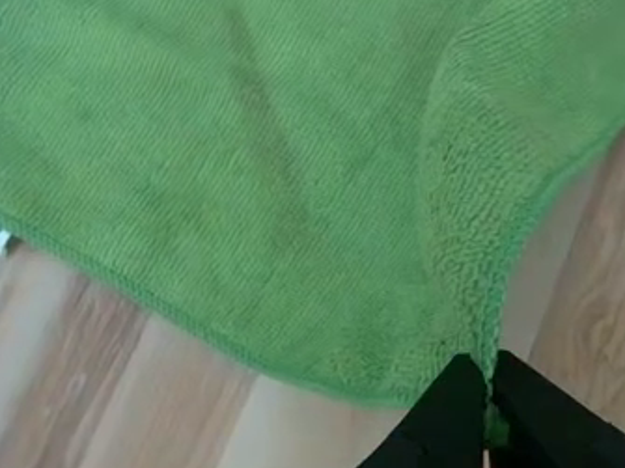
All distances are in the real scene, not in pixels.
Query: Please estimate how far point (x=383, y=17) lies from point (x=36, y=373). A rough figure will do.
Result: 183 mm
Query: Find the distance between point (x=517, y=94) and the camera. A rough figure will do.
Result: 207 mm
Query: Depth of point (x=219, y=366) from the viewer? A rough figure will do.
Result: 222 mm
